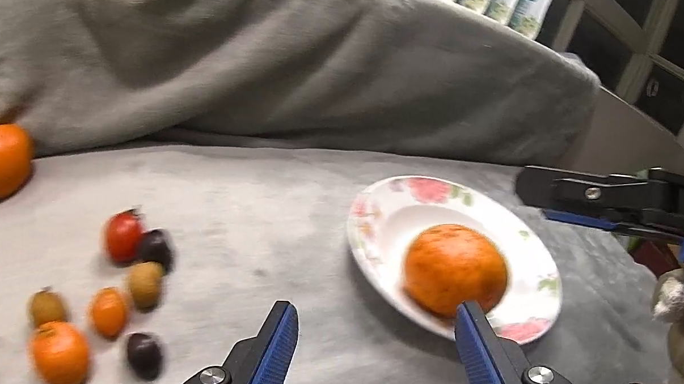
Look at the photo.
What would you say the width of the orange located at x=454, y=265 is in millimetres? 65 mm, roughly.
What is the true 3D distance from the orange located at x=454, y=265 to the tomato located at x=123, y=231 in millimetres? Roughly 210 mm in a straight line.
